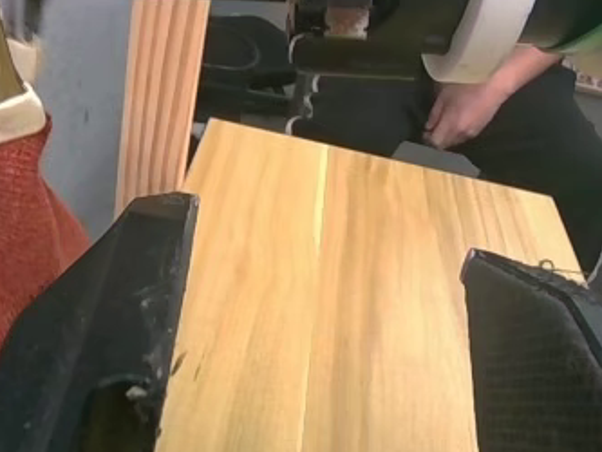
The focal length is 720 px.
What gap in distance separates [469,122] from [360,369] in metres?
0.56

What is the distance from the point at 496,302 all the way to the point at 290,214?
0.42 meters

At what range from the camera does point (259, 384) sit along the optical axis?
384 millimetres

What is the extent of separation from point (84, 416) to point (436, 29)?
111 millimetres

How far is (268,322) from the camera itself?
425 mm

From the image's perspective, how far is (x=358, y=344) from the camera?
1.342ft

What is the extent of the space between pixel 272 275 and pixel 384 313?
7.8 centimetres

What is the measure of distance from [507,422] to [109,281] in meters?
0.05

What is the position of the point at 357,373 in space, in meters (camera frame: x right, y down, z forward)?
(0.030, 0.080, 0.392)

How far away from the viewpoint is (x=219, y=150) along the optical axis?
0.58 metres

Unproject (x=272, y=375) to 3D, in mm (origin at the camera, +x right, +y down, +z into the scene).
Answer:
(-16, 81, 390)

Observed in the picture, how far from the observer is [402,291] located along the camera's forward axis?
448 mm

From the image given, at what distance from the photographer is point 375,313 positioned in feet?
1.41

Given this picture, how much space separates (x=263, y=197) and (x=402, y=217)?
10.4cm

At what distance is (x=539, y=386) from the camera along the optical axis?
0.08m

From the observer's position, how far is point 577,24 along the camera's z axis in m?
0.15

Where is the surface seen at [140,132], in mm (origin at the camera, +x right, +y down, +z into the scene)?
(-103, -60, 451)

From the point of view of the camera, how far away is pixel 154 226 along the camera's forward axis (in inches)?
3.27
